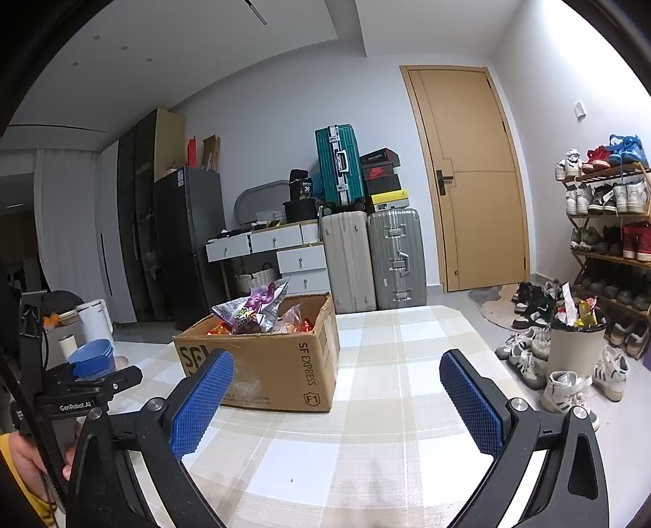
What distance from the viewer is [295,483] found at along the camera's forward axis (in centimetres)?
16.4

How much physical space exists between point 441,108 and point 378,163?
4.074 ft

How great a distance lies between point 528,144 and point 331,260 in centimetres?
269.8

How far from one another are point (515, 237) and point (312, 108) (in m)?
2.762

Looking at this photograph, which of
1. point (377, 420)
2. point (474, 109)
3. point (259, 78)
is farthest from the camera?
point (259, 78)

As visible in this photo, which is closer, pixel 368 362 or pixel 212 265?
pixel 368 362

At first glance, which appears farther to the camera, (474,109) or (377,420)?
(474,109)

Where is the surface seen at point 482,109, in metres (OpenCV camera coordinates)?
(1.839, -1.925, 2.157)

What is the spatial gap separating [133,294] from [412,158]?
3790 millimetres

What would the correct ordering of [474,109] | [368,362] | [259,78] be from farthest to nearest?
[259,78], [474,109], [368,362]

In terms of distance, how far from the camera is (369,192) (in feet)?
6.773

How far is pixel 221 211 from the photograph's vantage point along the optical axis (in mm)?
2742

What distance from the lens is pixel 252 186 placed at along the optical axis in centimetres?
271.3

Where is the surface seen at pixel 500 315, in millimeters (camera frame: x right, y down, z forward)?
(1324, 370, 1538)

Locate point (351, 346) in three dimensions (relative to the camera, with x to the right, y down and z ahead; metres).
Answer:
(0.048, 0.153, 0.450)

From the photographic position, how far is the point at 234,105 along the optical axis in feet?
8.572

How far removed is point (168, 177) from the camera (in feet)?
7.208

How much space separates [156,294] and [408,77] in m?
3.923

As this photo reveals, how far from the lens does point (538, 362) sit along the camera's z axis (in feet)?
2.436

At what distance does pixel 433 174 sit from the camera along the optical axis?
2.363 m

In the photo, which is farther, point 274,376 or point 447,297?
point 447,297

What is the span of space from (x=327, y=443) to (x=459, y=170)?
9.250 feet

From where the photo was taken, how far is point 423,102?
89.45 inches
